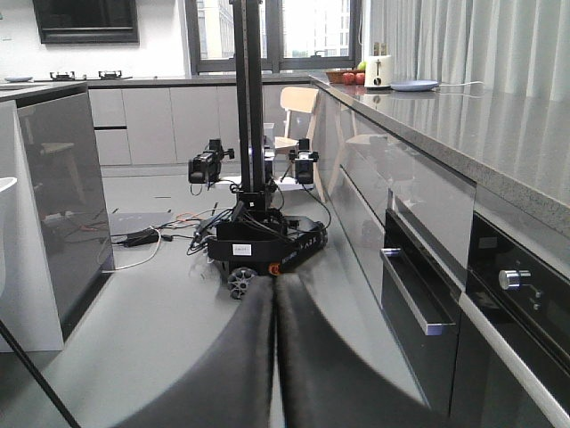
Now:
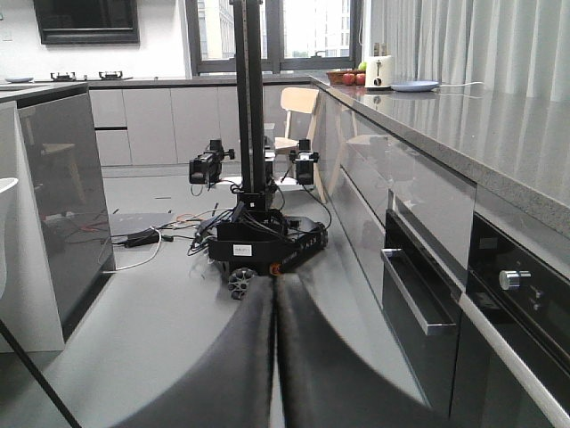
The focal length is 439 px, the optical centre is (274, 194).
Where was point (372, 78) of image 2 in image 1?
[372, 78]
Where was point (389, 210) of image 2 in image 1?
[389, 210]
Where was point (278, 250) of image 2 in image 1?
[278, 249]
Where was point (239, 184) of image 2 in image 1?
[238, 183]
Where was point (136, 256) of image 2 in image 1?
[136, 255]
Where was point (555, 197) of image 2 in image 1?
[555, 197]
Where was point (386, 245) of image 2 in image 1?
[385, 245]
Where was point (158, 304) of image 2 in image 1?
[158, 304]
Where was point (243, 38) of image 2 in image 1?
[243, 38]
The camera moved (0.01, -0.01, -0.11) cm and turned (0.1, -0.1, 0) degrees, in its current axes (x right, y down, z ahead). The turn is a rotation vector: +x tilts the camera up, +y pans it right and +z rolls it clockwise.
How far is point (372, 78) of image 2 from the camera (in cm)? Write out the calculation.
In image 1: (372, 78)
Lens distortion: small
Without the rotation = (372, 78) rotated by (-0.1, 0.1, 0) degrees = (373, 79)
Disparity in x = 373 - 372 = 1 px, too small to triangulate
Estimated depth ≈ 222.7 cm
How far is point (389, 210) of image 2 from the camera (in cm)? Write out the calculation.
In image 1: (389, 210)
Lens distortion: small
Without the rotation = (389, 210) rotated by (-0.1, 0.1, 0) degrees = (390, 211)
Disparity in x = 390 - 389 = 1 px, too small to triangulate
Estimated depth ≈ 147.1 cm
